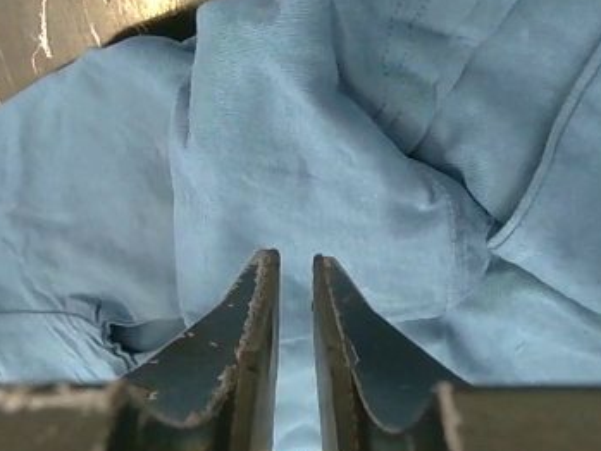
which of the spot at (105, 179) and the spot at (192, 222) does the camera see from farther away
the spot at (105, 179)

Give me the direct distance from the spot at (59, 307) to the spot at (169, 226).
10.2 centimetres

Which has the larger distance to the camera, the spot at (169, 226) or the spot at (59, 307)?
the spot at (59, 307)

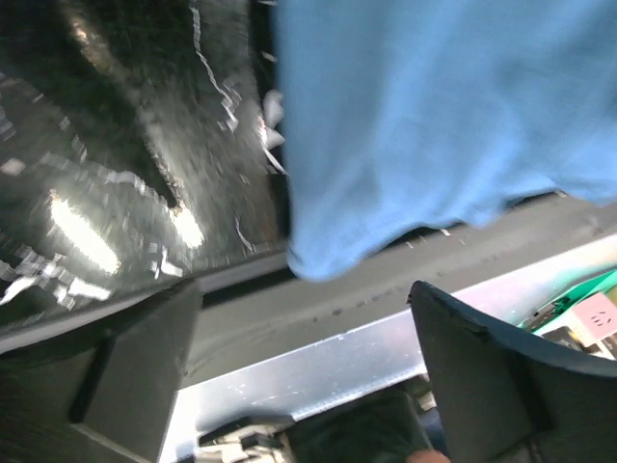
which of the spot at (328, 382) and the spot at (589, 170) does the camera see from farther away
the spot at (328, 382)

Give me the direct distance from the spot at (589, 170) to the spot at (551, 324).
54.1 centimetres

Which has the larger distance to the camera, the spot at (576, 146) or the spot at (342, 100)?
the spot at (576, 146)

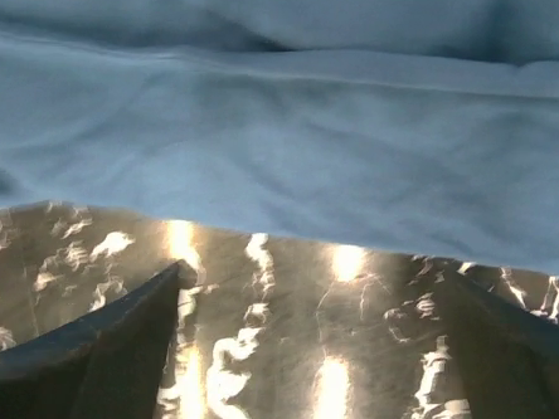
which of the spot at (288, 66) and the spot at (368, 414) does the camera see from farther away
the spot at (368, 414)

Give me the direct distance from the spot at (390, 296) to the spot at (288, 66).
12.9 centimetres

Which has the larger distance to the camera, the spot at (544, 417) or the spot at (390, 296)?
the spot at (390, 296)

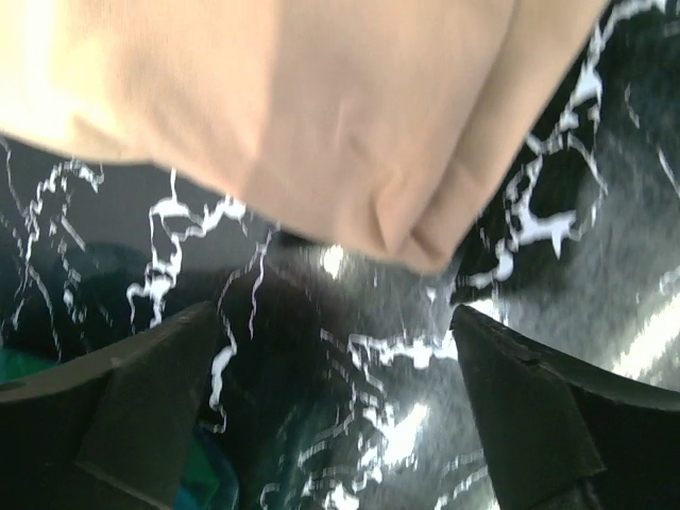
which of the spot at (379, 437) and the spot at (588, 480) does the camera see from farther away
the spot at (379, 437)

Give me the direct distance from the spot at (496, 204) to the spot at (588, 480).
8.8 centimetres

Which has the larger distance to the camera, the spot at (496, 218) or the spot at (33, 487)?
the spot at (496, 218)

